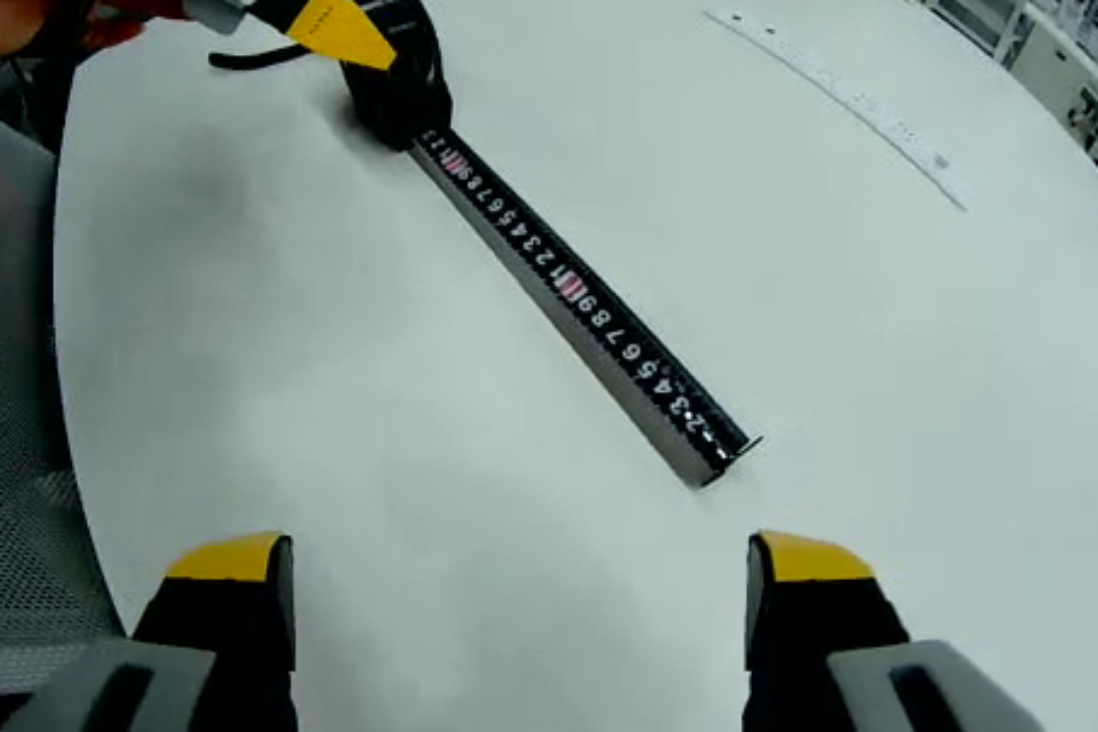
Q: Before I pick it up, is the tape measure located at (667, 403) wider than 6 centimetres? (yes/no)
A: no
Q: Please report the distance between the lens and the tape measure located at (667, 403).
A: 19.7 centimetres from the camera.
